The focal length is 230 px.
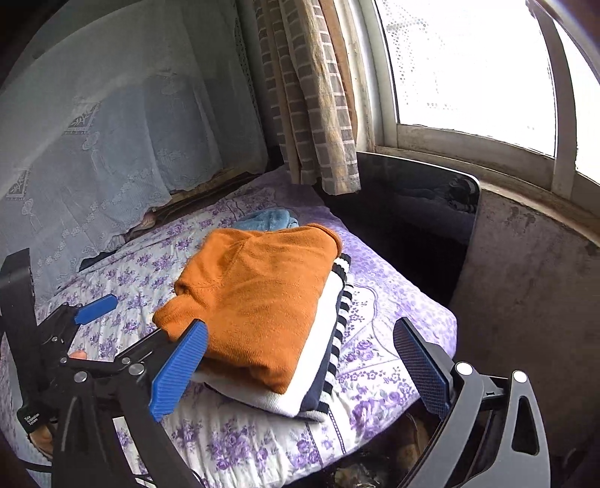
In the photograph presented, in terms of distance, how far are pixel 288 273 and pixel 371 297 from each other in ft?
0.736

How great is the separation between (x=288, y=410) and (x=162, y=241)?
0.709 meters

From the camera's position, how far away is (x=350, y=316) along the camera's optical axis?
0.367 meters

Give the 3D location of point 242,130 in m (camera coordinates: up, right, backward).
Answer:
(0.512, -0.243, -0.831)

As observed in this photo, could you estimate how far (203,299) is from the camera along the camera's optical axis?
0.216 m

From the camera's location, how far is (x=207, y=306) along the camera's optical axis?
216 mm

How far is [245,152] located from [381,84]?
0.594 m

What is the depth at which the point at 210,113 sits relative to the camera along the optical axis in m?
0.734

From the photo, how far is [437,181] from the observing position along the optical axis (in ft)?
1.432

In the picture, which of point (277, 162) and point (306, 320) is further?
point (277, 162)

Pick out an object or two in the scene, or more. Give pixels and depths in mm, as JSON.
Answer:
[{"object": "dark glossy panel", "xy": [420, 210], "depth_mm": 523}]

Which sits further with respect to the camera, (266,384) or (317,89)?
(317,89)

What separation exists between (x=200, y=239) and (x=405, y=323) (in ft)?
2.258

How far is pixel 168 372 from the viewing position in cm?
6.8

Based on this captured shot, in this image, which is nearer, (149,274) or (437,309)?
(437,309)

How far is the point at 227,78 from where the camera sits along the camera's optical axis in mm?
709

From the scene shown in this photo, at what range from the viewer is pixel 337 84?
16.57 inches

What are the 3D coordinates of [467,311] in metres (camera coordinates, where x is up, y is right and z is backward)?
(-0.150, 0.442, -0.486)
